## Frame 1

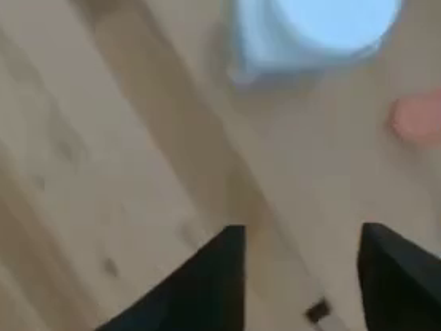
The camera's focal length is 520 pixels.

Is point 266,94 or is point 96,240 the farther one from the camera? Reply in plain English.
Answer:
Looking at point 266,94 and point 96,240, the one further back is point 96,240.
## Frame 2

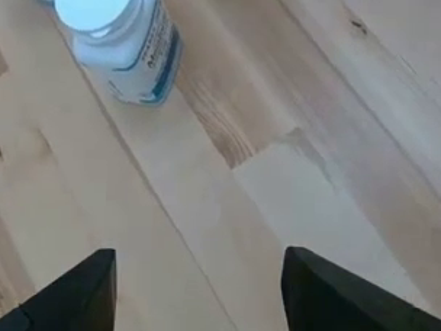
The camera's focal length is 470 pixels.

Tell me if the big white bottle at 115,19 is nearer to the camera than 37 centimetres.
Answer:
Yes
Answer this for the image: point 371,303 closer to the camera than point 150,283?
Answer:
Yes
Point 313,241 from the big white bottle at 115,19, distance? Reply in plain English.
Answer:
The big white bottle at 115,19 lies at a distance from point 313,241 of about 15.0 centimetres.
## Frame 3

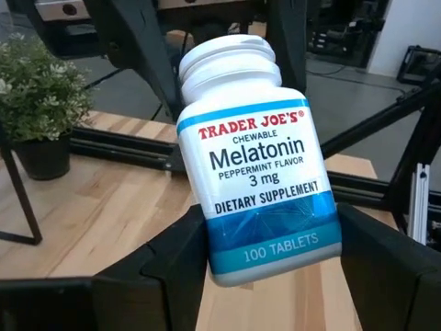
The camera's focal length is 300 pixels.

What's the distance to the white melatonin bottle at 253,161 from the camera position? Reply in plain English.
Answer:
The estimated depth of the white melatonin bottle at 253,161 from the camera is 9.6 centimetres.
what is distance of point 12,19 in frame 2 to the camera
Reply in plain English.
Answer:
The range from the camera to point 12,19 in frame 2 is 32.2 centimetres.
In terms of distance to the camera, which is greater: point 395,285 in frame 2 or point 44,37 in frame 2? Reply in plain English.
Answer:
Measured from the camera, the farther of point 395,285 in frame 2 and point 44,37 in frame 2 is point 44,37 in frame 2.
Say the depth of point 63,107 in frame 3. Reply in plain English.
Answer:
The z-distance from the camera to point 63,107 in frame 3 is 44.6 centimetres.
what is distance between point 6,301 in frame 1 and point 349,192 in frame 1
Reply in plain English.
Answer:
The Euclidean distance from point 6,301 in frame 1 to point 349,192 in frame 1 measures 25.2 centimetres.
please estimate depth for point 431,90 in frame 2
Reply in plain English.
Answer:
The distance from the camera to point 431,90 in frame 2 is 26.4 centimetres.
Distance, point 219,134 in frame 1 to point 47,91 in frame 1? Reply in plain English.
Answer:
A straight line from point 219,134 in frame 1 to point 47,91 in frame 1 would be 12.0 centimetres long.
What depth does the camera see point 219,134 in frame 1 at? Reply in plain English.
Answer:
The estimated depth of point 219,134 in frame 1 from the camera is 37.3 centimetres.
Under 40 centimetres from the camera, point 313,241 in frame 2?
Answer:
Yes
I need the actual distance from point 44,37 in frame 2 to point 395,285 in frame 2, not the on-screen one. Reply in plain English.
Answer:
The straight-line distance between point 44,37 in frame 2 and point 395,285 in frame 2 is 26.3 centimetres.
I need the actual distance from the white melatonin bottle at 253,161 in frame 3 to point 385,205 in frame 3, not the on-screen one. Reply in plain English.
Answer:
Measured point to point, the white melatonin bottle at 253,161 in frame 3 and point 385,205 in frame 3 are 53.9 centimetres apart.
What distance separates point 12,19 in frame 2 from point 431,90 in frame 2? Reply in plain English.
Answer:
The Euclidean distance from point 12,19 in frame 2 to point 431,90 in frame 2 measures 27.0 centimetres.
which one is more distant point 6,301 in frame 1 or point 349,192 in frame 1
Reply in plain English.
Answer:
Measured from the camera, the farther of point 6,301 in frame 1 and point 349,192 in frame 1 is point 6,301 in frame 1.
